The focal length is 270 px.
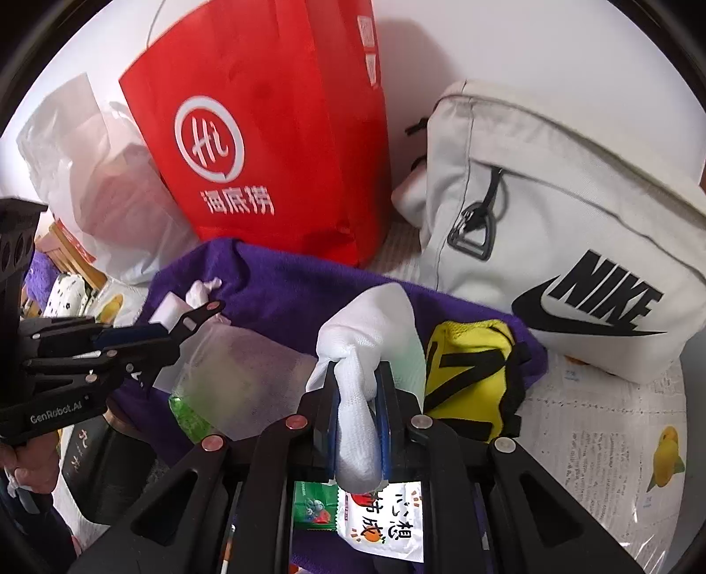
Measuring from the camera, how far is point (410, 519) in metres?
0.113

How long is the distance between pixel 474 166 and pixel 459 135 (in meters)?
0.026

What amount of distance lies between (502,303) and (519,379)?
0.085 meters

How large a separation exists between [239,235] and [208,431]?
194 millimetres

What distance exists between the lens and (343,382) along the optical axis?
0.103 metres

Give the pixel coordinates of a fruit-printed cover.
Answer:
(618, 442)

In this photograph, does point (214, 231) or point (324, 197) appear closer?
point (324, 197)

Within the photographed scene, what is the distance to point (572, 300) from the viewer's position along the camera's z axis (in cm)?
14.1

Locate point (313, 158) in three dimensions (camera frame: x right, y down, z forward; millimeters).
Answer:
(-31, -97, 166)

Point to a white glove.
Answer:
(371,318)

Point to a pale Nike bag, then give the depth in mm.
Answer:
[552, 221], 132 mm

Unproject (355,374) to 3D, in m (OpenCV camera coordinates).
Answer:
(-0.001, 0.029, 0.106)

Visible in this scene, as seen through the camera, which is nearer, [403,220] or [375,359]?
[375,359]

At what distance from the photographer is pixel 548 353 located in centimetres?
18.6

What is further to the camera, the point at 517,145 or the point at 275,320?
the point at 275,320

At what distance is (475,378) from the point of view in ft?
0.481

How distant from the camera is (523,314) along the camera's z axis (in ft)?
0.555

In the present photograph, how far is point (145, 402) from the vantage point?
0.607 feet

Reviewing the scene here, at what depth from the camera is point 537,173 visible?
128 mm

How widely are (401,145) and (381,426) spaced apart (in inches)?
10.56

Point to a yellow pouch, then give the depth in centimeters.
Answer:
[472, 375], 14.9 centimeters
